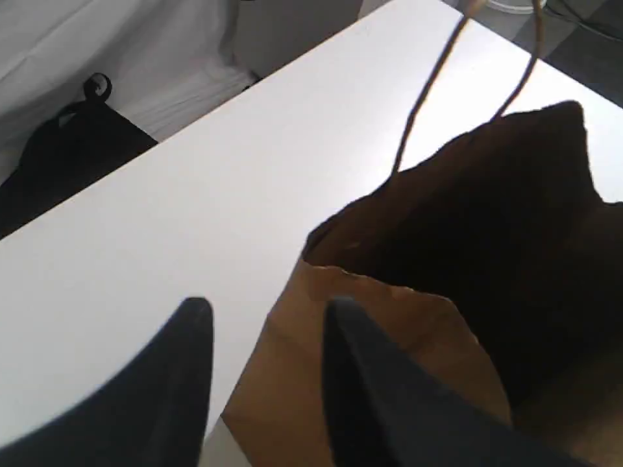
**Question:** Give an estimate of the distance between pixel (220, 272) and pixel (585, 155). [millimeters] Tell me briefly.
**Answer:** Just about 324mm.

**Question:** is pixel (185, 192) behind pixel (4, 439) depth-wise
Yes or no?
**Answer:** Yes

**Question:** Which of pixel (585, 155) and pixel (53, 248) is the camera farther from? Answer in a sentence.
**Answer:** Pixel (53, 248), it's more distant.

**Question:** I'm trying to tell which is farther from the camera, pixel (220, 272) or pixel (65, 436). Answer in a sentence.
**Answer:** Pixel (220, 272) sits farther back.

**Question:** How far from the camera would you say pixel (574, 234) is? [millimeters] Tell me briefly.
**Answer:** Maybe 331mm.

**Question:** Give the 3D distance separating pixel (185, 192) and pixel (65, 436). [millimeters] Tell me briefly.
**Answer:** Roughly 527mm in a straight line.

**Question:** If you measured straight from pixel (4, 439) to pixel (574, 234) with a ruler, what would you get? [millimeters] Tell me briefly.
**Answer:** Straight line: 411mm.

